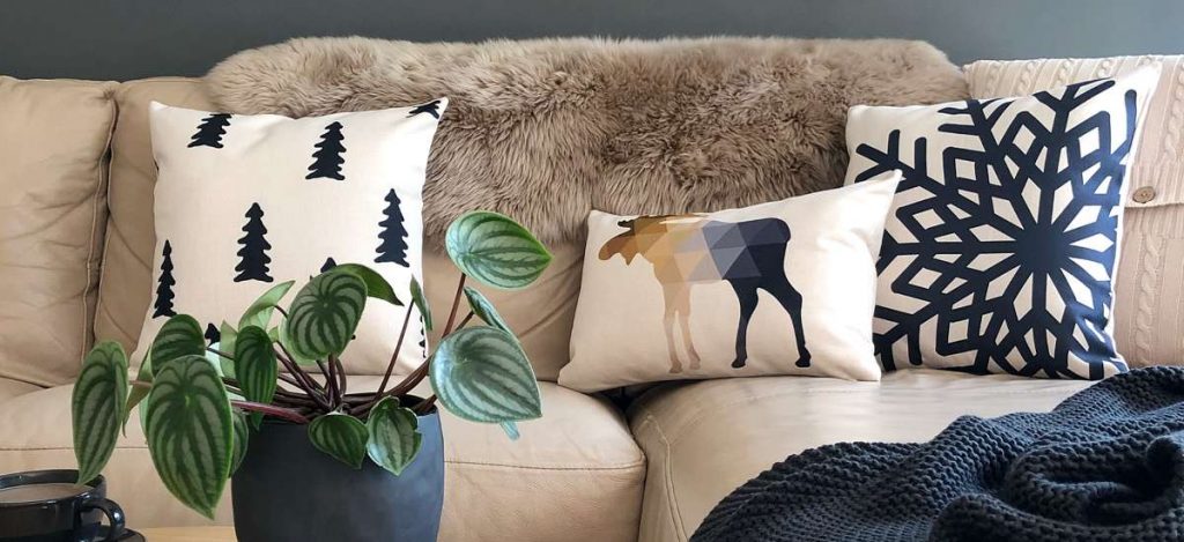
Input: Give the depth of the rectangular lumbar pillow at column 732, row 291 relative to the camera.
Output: 245.9 centimetres
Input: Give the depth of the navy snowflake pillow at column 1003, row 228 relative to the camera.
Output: 249.2 centimetres
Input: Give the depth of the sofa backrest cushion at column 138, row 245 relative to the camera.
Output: 281.7 centimetres
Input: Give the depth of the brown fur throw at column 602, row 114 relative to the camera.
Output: 275.3 centimetres
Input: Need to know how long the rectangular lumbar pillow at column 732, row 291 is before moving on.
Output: 44.9 centimetres
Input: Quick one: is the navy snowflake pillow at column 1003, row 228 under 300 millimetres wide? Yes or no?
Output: No
